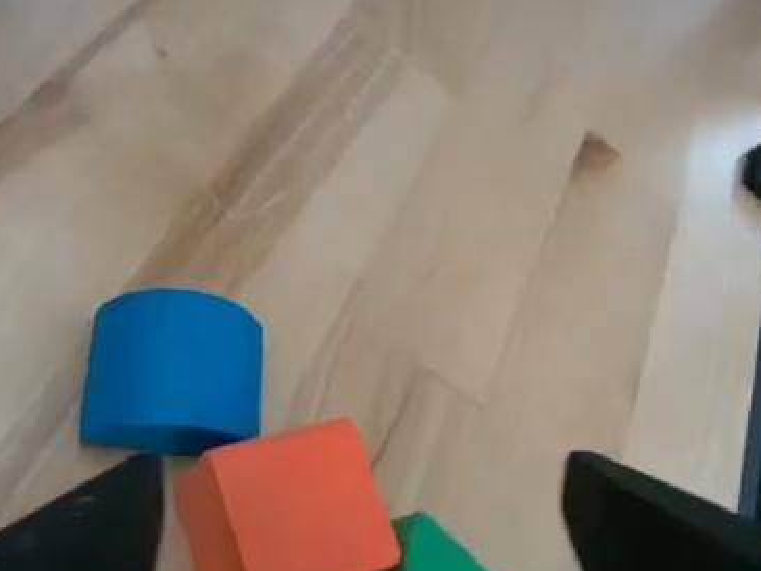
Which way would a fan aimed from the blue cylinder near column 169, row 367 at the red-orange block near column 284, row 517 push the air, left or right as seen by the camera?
right
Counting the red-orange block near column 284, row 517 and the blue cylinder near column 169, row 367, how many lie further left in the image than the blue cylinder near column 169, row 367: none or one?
none
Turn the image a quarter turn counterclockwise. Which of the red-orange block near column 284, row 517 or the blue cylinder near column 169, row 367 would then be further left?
the blue cylinder
